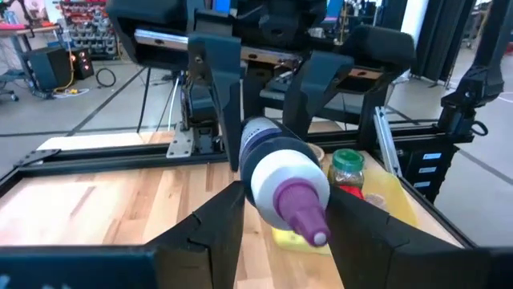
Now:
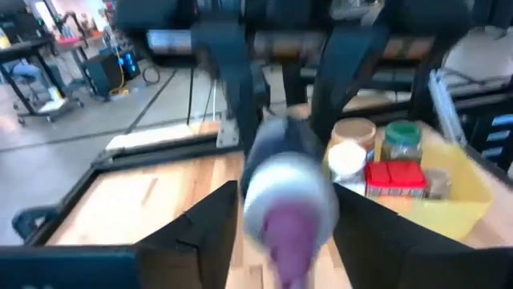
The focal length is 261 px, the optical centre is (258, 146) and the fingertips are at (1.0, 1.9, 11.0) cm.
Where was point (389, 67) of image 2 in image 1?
[346, 91]
